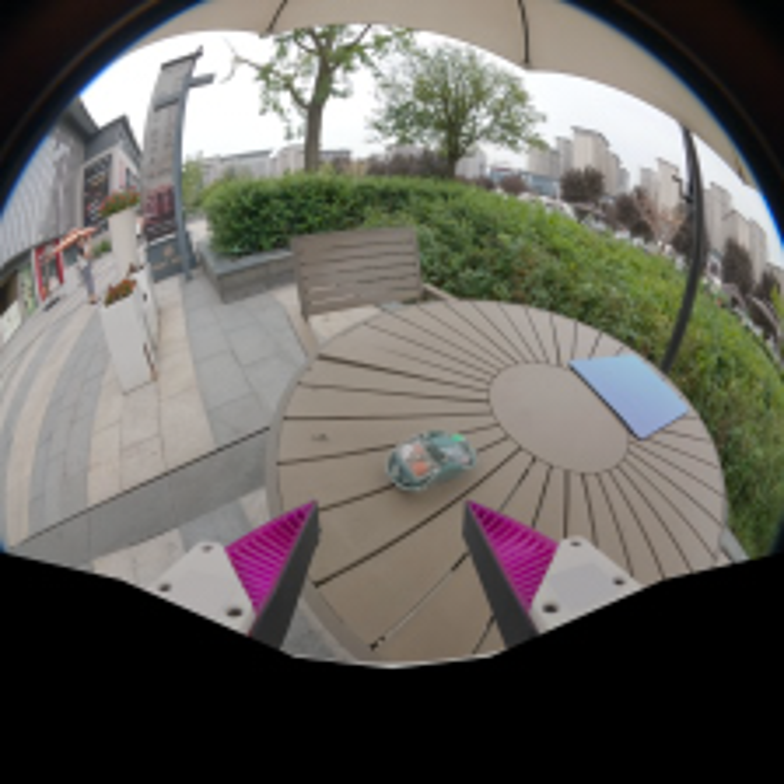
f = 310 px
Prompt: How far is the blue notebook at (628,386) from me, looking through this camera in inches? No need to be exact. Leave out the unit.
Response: 18

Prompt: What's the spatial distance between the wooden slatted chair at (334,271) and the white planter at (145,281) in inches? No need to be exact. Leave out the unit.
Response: 92

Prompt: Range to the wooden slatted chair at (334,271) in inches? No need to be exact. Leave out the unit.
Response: 40

